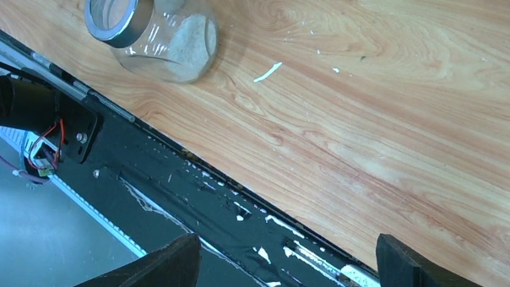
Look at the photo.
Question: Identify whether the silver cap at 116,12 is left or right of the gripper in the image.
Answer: Left, that's it.

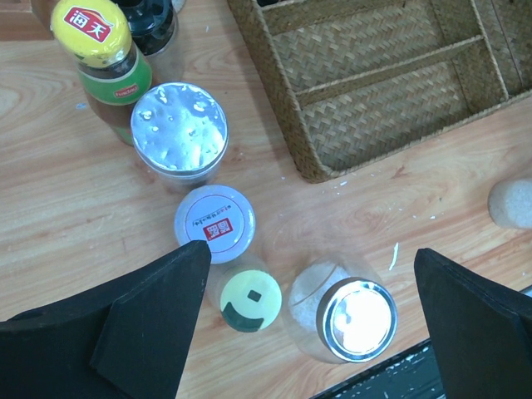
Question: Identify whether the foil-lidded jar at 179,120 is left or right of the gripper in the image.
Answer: Left, that's it.

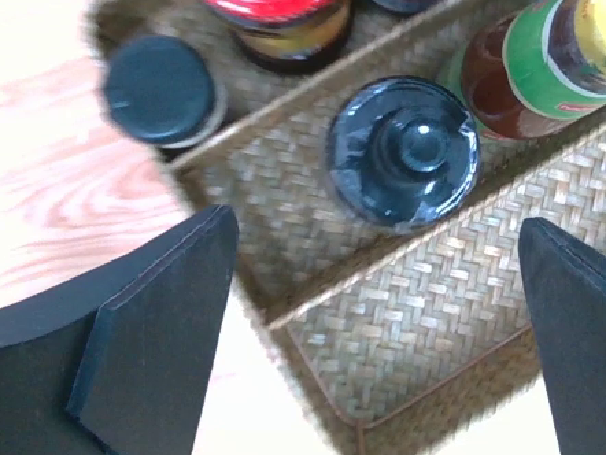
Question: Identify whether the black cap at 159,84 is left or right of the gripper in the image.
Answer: Left, that's it.

